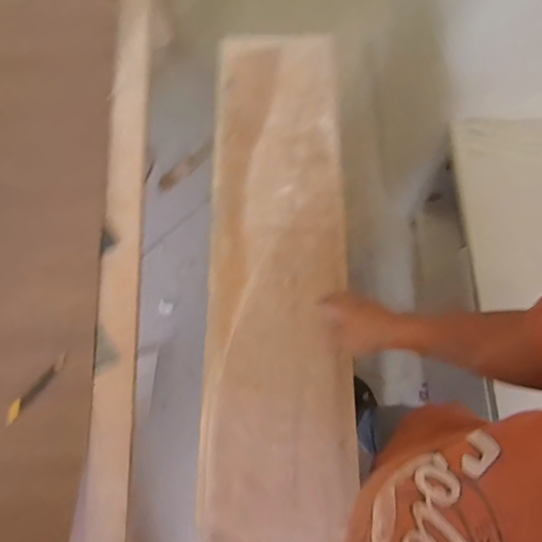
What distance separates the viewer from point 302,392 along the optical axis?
68.0cm

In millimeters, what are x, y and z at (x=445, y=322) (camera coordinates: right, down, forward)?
(210, 63, 529)

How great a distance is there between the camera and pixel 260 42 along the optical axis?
3.061 ft

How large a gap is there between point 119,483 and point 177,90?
1770 mm

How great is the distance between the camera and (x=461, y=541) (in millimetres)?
294

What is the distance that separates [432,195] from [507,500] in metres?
1.23

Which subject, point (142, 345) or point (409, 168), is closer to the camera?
point (142, 345)

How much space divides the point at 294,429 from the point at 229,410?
10.4 centimetres

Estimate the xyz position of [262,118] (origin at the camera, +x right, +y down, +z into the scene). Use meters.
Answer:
(-0.017, -0.293, 0.871)

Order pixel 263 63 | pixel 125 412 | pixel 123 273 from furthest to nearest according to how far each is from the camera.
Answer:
pixel 263 63 > pixel 123 273 > pixel 125 412

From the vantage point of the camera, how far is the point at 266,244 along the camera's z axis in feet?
2.54

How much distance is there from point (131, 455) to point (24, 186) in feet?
1.73

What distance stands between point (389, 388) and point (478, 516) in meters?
1.12

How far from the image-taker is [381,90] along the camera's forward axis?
72.81 inches

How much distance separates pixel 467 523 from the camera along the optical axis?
29.3 centimetres

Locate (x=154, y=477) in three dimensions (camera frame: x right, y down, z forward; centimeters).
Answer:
(-35.2, 62.5, 129.8)

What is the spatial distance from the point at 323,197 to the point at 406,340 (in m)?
0.33

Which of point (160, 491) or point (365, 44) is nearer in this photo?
point (160, 491)

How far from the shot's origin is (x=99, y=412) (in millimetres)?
621

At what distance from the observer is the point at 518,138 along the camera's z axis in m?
1.10

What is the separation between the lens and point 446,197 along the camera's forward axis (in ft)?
4.53

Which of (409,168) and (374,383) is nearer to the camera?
(374,383)

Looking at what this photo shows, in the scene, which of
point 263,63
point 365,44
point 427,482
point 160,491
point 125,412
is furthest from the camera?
point 365,44
